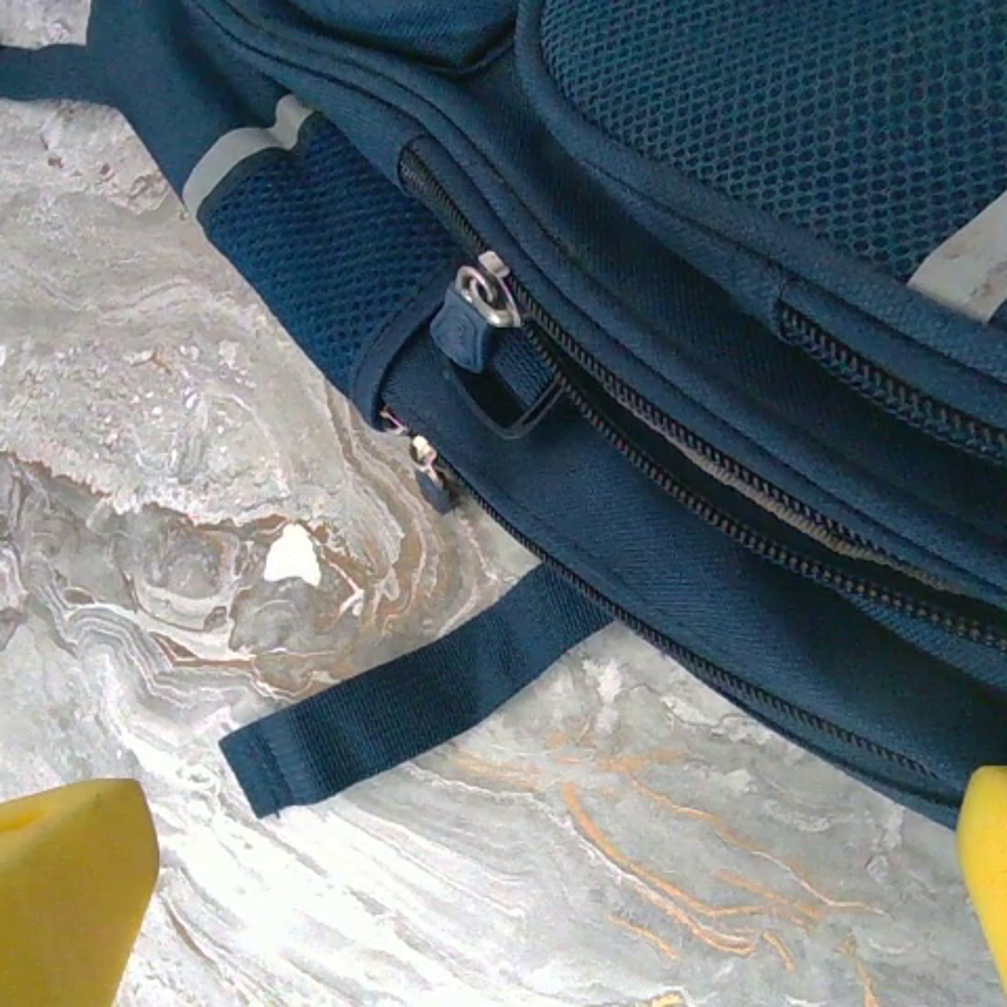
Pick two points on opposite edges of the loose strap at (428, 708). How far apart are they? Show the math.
Real span ≈ 2.3 cm
Opposite edges: (401, 657), (446, 740)
Span in pixels = √((446 − 401)² + (740 − 657)²) = 94 px
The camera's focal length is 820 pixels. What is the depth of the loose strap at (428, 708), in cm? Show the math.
Distance = focal length × real span / span in pixels = 820 × 2.3 / 94 = 20.1 cm
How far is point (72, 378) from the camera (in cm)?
30.0
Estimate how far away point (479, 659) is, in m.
0.20
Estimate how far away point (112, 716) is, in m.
0.26
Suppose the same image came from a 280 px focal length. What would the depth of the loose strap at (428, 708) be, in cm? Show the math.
Distance = focal length × real span / span in pixels = 280 × 2.3 / 94 = 6.9 cm
